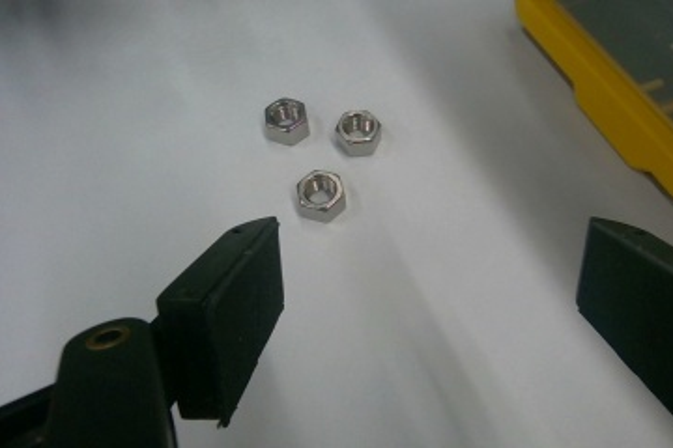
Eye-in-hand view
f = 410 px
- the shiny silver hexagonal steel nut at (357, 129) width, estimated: 2 centimeters
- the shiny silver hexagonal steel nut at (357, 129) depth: 21 centimeters
